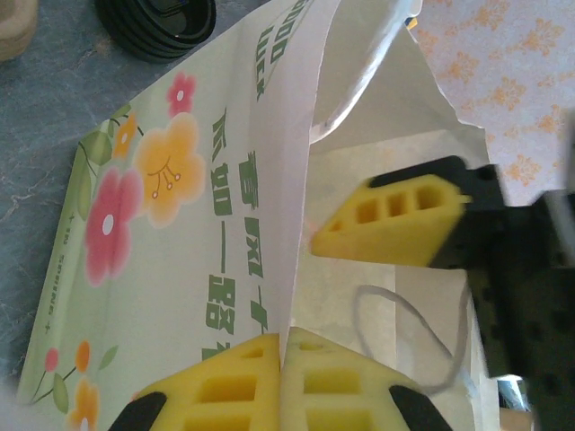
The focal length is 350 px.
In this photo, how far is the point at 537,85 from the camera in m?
0.60

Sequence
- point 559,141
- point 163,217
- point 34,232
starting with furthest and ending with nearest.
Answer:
point 559,141 → point 34,232 → point 163,217

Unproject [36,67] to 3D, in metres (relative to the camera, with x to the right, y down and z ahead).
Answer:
(-0.192, -0.116, 0.273)

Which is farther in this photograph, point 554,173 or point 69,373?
point 554,173

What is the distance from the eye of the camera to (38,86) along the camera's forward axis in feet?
0.89

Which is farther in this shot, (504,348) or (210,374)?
(504,348)

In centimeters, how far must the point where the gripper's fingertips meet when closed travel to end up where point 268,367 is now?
2.4

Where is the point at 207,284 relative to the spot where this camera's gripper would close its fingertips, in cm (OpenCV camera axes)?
(-3.0, -0.9, 3.9)

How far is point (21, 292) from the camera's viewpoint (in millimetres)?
253

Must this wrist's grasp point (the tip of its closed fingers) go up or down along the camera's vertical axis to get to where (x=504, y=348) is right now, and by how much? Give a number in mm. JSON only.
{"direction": "down", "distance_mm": 19}

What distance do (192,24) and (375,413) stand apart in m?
0.35

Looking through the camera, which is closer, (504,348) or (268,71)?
(268,71)

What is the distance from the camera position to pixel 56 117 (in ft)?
0.92

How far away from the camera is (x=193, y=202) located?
0.484 feet

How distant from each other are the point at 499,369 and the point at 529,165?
24.62 inches

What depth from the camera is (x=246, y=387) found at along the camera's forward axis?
6.9cm

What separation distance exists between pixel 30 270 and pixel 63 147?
3.87 inches

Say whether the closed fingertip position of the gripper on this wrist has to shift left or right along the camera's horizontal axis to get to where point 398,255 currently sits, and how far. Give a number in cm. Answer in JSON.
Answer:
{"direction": "right", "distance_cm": 5.1}

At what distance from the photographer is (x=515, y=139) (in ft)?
2.10

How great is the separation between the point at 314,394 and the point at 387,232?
9.0 cm

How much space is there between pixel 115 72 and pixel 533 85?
0.65 metres

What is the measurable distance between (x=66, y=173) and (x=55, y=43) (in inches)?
4.21

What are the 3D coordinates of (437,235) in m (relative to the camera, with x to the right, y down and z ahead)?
(0.062, 0.008, 0.141)

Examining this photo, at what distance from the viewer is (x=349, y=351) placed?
7.6 centimetres

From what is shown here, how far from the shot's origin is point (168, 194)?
163 mm

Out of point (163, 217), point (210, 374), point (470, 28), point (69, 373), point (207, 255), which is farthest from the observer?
point (470, 28)

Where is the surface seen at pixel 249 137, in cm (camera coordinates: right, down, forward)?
(-1.1, -2.6, 11.7)
